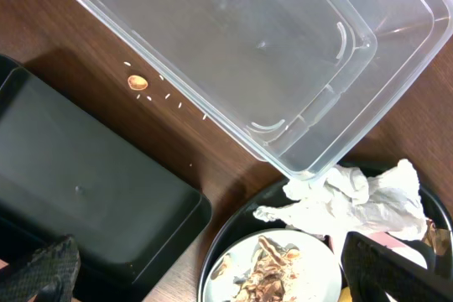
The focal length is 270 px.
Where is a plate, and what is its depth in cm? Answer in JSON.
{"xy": [319, 279], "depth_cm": 36.6}
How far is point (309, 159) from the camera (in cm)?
24.9
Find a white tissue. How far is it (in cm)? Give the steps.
Pixel: (349, 202)
Opposite edges: (340, 166), (340, 233)
Span in pixels = 233 − 166 = 67 px
Actual span ≈ 8.0 cm
Depth = focal length × actual span ÷ span in pixels = 270 × 8.0 ÷ 67 = 32.2 cm
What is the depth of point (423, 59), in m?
0.224
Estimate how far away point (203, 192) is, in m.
0.336
